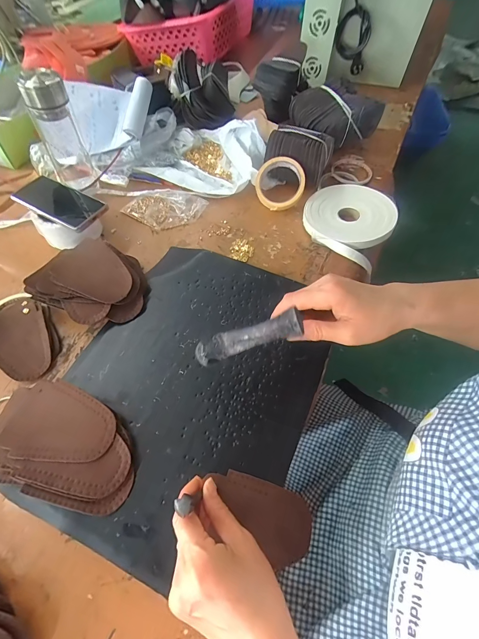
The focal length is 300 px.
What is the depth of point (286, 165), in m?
0.57
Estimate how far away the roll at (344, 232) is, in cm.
55.1
